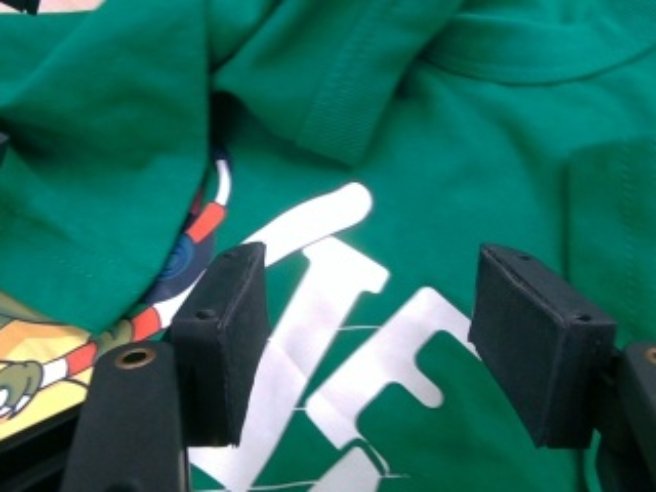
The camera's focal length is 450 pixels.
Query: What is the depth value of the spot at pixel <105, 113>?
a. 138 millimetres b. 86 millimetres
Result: a.
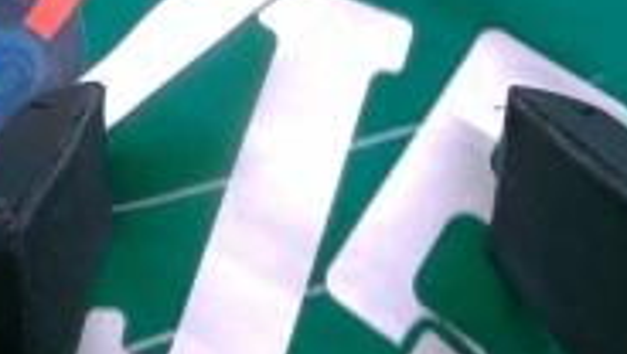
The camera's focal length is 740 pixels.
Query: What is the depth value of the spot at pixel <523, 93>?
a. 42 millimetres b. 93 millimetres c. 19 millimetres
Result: b.
